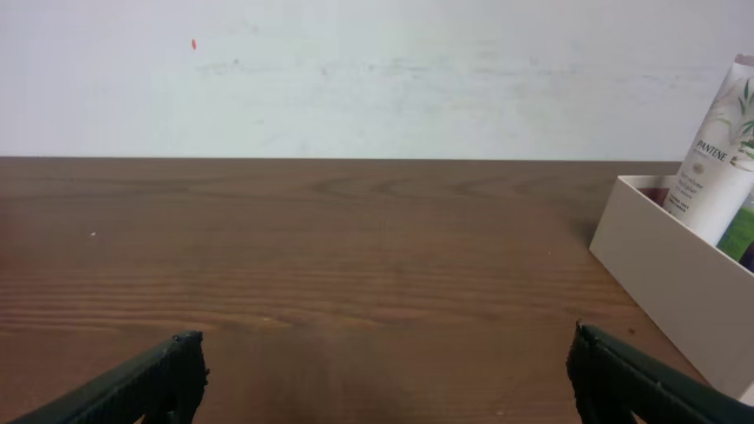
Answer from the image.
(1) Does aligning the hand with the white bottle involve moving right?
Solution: Yes
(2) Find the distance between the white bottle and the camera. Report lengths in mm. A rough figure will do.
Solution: About 303 mm
